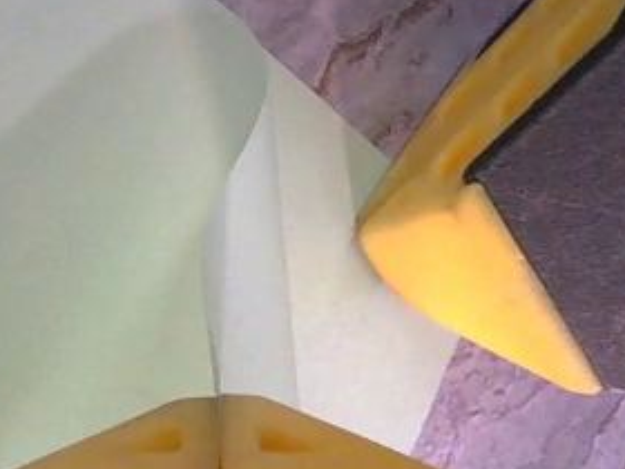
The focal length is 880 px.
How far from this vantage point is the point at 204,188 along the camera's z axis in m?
0.131

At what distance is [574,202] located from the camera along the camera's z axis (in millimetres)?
111

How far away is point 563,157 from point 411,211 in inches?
1.07

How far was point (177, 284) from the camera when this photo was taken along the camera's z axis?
0.130 metres

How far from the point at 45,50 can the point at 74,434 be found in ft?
0.172

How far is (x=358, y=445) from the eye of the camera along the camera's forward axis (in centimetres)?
8.2

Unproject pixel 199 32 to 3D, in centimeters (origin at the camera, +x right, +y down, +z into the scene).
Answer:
(-1.7, -3.0, 12.8)

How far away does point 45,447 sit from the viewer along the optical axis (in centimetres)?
11.8

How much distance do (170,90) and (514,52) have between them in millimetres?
52

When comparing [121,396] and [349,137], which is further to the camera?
[349,137]

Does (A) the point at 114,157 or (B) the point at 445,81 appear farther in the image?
(B) the point at 445,81

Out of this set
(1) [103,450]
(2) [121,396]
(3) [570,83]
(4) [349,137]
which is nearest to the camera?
(1) [103,450]

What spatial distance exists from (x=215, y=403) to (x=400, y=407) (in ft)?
0.247

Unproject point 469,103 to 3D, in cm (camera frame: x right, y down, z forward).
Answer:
(2.4, -2.0, 13.7)

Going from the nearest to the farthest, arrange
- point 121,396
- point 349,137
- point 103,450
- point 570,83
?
point 103,450 < point 570,83 < point 121,396 < point 349,137

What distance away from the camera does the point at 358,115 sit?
0.149m

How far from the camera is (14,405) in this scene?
0.115 metres

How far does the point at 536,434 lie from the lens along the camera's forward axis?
184mm

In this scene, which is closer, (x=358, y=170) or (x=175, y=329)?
(x=175, y=329)

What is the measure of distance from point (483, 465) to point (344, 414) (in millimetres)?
37

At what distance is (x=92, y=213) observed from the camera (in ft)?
0.393

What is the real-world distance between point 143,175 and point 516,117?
5.2 centimetres

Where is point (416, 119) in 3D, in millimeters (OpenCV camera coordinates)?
(18, -21, 158)
